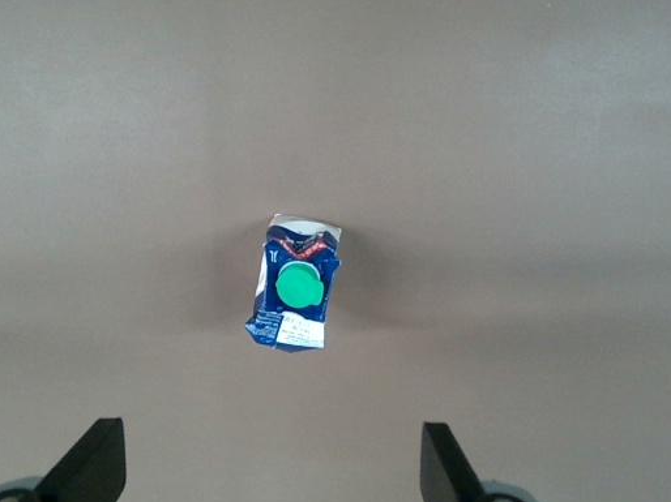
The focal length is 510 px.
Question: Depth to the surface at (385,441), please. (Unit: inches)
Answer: about 23.7 in

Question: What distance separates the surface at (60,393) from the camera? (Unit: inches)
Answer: about 23.2 in

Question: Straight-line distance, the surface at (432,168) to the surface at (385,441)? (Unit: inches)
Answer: about 12.7 in

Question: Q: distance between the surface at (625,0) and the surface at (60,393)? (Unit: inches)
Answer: about 29.7 in

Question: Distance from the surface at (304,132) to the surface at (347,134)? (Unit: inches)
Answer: about 1.8 in

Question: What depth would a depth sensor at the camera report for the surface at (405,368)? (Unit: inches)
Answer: about 23.0 in

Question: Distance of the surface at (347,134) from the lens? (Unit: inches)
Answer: about 21.1 in

